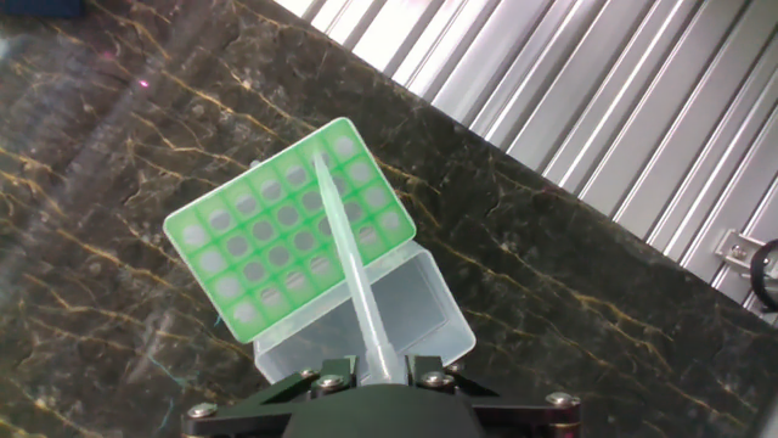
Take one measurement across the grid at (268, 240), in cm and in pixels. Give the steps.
Physical size ≈ 12.2 cm
Endpoints: (200, 284), (379, 170)
Size in pixels = √((379 − 200)² + (284 − 170)²) = 212 px
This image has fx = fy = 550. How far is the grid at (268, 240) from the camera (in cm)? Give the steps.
Distance = focal length × physical size / size in pixels = 550 × 12.2 / 212 = 31.7 cm
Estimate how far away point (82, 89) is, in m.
0.43
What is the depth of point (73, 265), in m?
0.43
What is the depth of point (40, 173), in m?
0.42
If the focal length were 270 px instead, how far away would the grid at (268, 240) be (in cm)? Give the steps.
Distance = focal length × physical size / size in pixels = 270 × 12.2 / 212 = 15.5 cm
